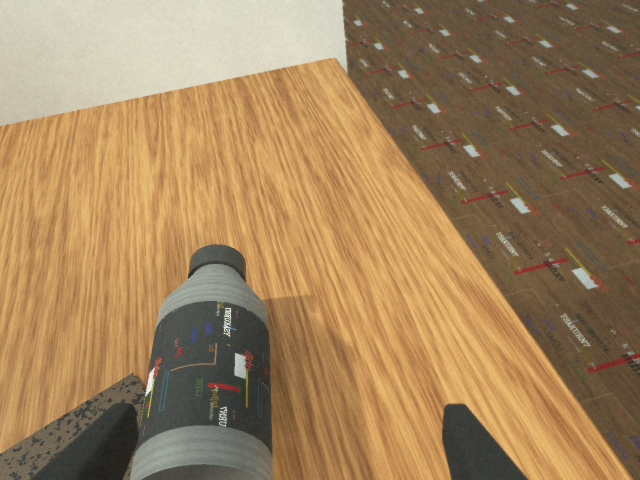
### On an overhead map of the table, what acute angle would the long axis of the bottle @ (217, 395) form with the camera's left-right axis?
85 deg

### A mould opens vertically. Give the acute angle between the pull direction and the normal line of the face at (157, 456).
22 deg

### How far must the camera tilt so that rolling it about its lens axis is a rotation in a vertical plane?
40 deg

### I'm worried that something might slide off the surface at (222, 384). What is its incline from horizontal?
26 deg

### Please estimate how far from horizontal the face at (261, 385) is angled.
69 deg

